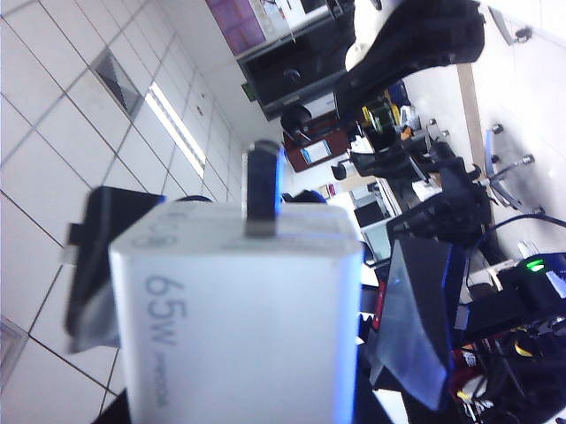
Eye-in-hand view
<question>Estimate the true distance between the white charger @ (231, 354) and the spot at (99, 158). (in m) Number only.</question>
<answer>3.37</answer>
<question>depth of the white charger @ (231, 354)
(in m) Number only.</question>
<answer>0.08</answer>
<question>Tell me how far into the scene the spot at (99, 158) sits, measured from the camera. (in m) Number only.</question>
<answer>3.10</answer>
<question>Compared to the spot at (232, 225), how much farther from the lens is the spot at (91, 71) (m)? Number only.</question>
<answer>3.29</answer>
